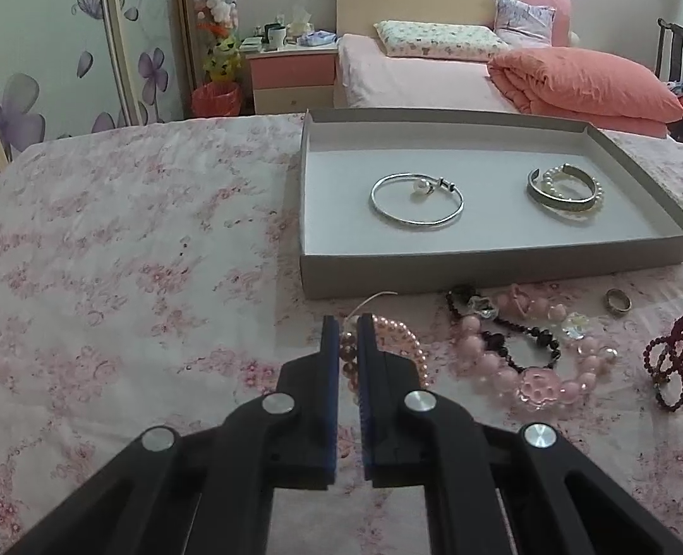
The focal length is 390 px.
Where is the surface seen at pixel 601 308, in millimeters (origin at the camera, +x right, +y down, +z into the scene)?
(173, 25, 217)

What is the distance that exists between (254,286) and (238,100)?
73.97 inches

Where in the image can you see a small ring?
[618,302]

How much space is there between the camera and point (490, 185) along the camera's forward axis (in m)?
0.312

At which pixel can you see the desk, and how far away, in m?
[95, 263], 0.246 m

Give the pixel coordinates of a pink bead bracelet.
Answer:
(500, 370)

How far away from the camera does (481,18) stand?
5.814 feet

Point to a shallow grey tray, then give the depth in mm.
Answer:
(475, 266), 213 mm

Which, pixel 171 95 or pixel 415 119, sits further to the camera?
pixel 171 95

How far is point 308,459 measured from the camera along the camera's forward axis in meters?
0.066

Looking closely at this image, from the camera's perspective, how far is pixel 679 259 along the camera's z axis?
0.769 ft

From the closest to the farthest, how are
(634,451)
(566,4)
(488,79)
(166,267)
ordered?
(634,451)
(166,267)
(488,79)
(566,4)

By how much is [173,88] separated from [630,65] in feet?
7.070

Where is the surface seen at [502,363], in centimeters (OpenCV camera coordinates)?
(8.4, 4.7, 19.0)

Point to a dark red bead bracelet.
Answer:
(680, 358)

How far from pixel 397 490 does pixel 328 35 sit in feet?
6.959

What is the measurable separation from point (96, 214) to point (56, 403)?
182mm

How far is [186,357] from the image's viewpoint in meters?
0.198

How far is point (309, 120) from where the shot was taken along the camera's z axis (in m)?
0.342

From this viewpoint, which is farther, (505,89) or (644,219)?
(505,89)

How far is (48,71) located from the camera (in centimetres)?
77.1

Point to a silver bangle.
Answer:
(416, 201)

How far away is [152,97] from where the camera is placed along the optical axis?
150.0 centimetres
